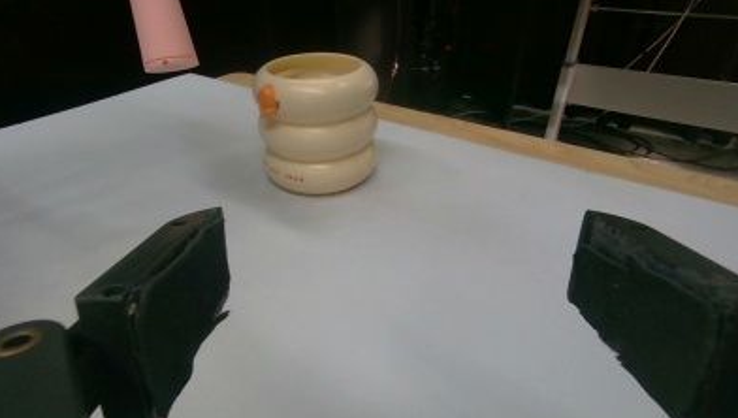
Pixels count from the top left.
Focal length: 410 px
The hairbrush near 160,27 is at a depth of 22 centimeters.
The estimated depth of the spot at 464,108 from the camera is 218 centimeters.
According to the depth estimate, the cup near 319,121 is 31 centimeters from the camera.
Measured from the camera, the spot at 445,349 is 22 centimeters away.
